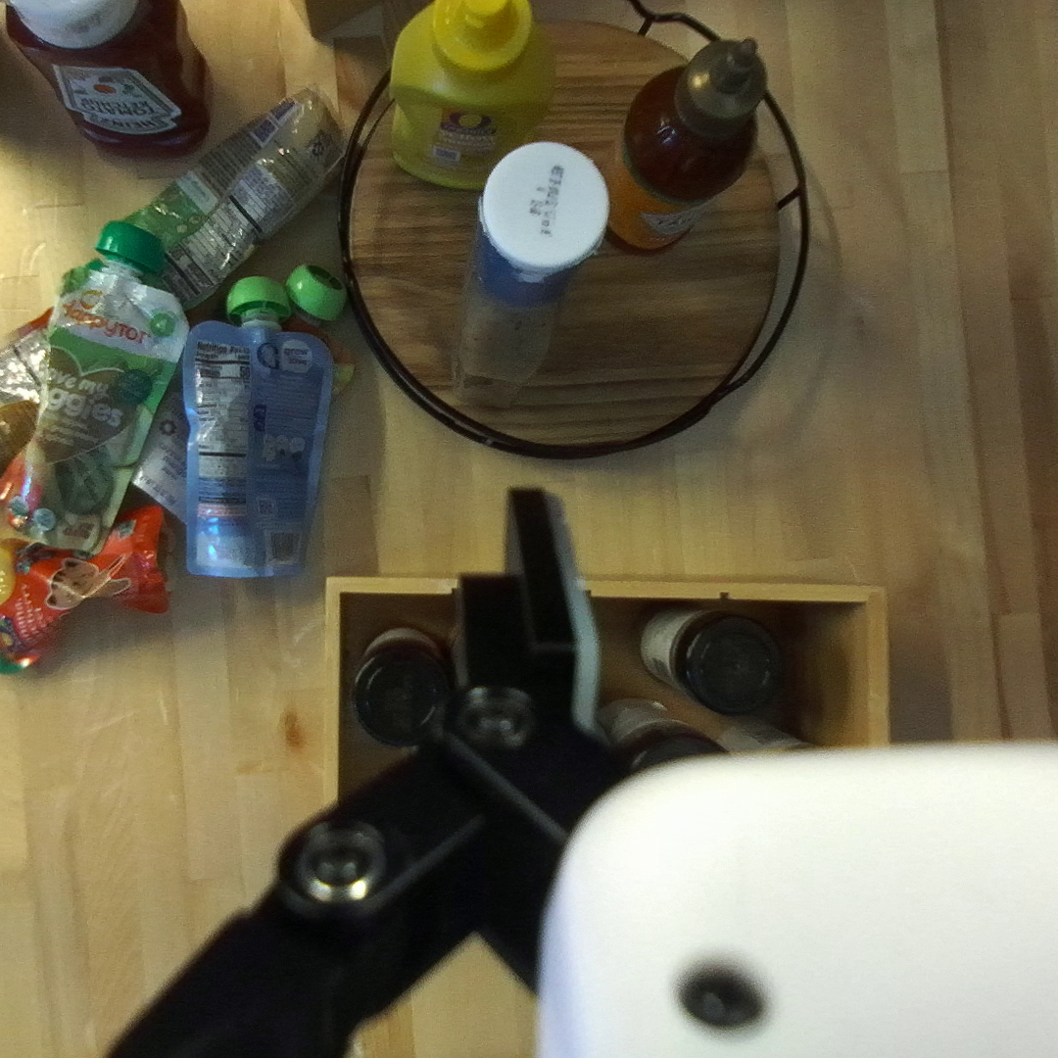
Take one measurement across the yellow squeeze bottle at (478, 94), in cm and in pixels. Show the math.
True size ≈ 6.9 cm
Endpoints: (392, 94), (551, 94)
Apparent size = 551 - 392 = 159 px
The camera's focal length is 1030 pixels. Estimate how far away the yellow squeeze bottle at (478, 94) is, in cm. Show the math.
Depth = focal length * true size / apparent size = 1030 * 6.9 / 159 = 44.7 cm
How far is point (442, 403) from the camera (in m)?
0.537
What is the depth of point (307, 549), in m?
0.556
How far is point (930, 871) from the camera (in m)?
0.078
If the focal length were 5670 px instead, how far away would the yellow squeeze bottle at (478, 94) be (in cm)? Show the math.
Depth = focal length * true size / apparent size = 5670 * 6.9 / 159 = 246.1 cm
